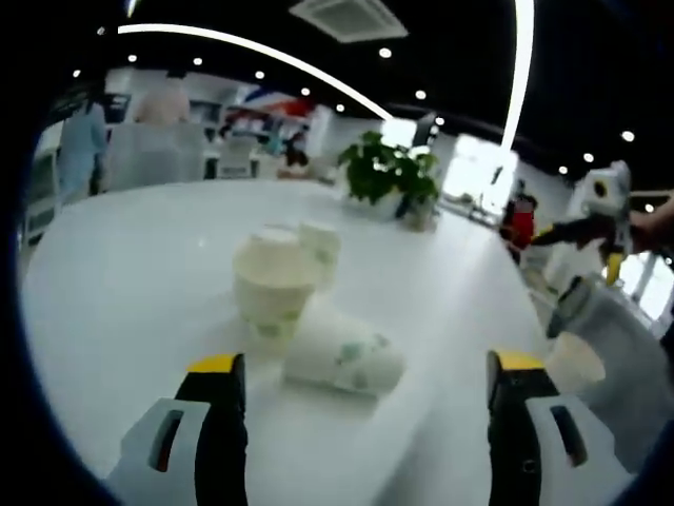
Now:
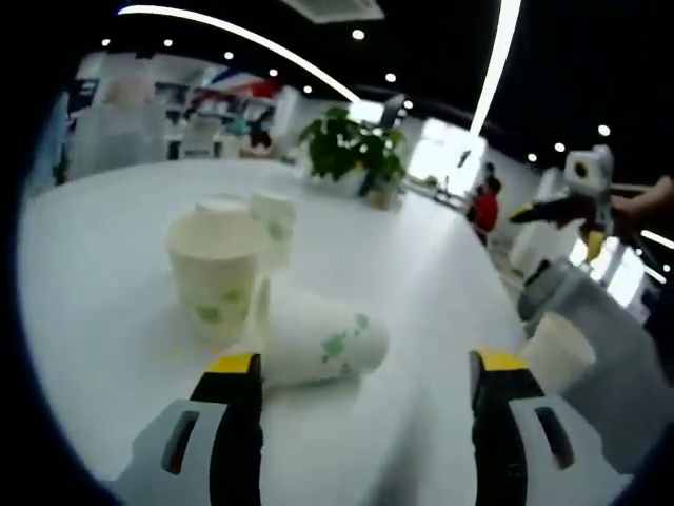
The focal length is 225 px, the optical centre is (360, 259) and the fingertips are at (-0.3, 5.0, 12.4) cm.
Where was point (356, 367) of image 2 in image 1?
[373, 386]
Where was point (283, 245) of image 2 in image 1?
[328, 270]
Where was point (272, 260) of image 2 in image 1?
[318, 283]
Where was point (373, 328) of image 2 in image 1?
[390, 350]
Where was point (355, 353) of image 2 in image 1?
[372, 372]
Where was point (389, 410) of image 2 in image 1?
[402, 427]
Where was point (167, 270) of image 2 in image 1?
[226, 290]
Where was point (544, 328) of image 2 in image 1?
[559, 349]
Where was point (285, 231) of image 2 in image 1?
[331, 257]
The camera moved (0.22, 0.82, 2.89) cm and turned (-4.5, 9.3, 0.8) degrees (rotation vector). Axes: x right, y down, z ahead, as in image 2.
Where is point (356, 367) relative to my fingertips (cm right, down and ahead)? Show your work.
In image 1: (373, 386)
Lens distortion: too large to triangulate
Depth ≈ 13.5 cm
Right of the camera ≈ -0.3 cm
Down from the camera ≈ 7.0 cm
From the fingertips = (right, down, depth) − fingertips = (-0.3, 7.0, 13.5) − (-0.3, 5.0, 12.4) = (0.0, 2.0, 1.1) cm
Would closing now pinch that exact spot? no
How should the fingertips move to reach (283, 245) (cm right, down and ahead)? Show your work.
In image 1: (328, 270)
Lens distortion: small
With the camera's turn undone = (328, 270) rotated by (4.5, -9.3, -0.8) degrees = (290, 253)
Disparity in y = 253 − 245 = 8 px, too small to triangulate
Depth ≈ 25.6 cm
Right of the camera ≈ -9.1 cm
Down from the camera ≈ -1.7 cm
From the fingertips = (right, down, depth) − fingertips = (-9.1, -1.7, 25.6) − (-0.3, 5.0, 12.4) = (-8.8, -6.7, 13.2) cm
Would closing now pinch that exact spot? no
